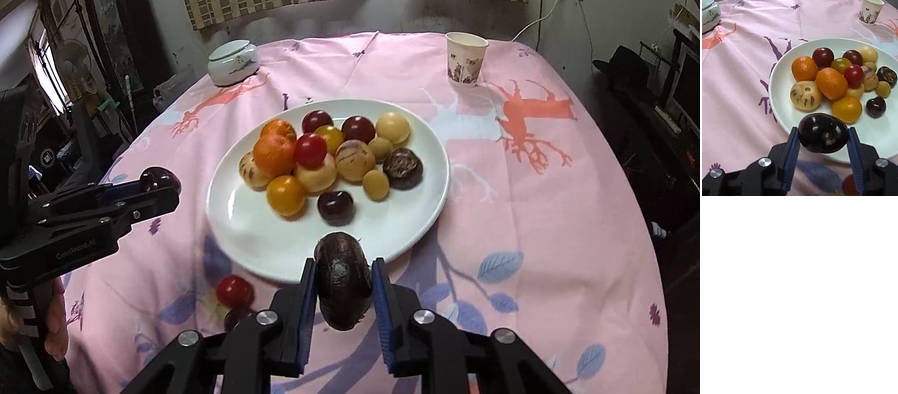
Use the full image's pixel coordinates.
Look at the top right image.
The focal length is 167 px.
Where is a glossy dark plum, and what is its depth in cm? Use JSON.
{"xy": [823, 133], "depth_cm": 10.5}
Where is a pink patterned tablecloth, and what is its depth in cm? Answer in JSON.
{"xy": [714, 85], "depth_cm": 26.3}
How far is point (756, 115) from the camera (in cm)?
23.7
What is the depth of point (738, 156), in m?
0.191
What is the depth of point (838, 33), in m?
0.421
